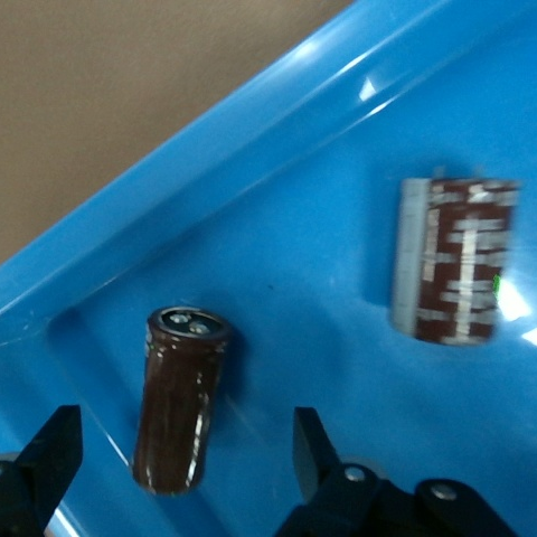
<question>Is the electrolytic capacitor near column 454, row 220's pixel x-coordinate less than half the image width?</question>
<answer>no</answer>
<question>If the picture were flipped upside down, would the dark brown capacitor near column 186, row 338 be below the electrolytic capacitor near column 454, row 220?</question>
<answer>no</answer>
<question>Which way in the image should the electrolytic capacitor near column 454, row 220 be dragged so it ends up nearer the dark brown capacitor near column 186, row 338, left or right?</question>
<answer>left</answer>
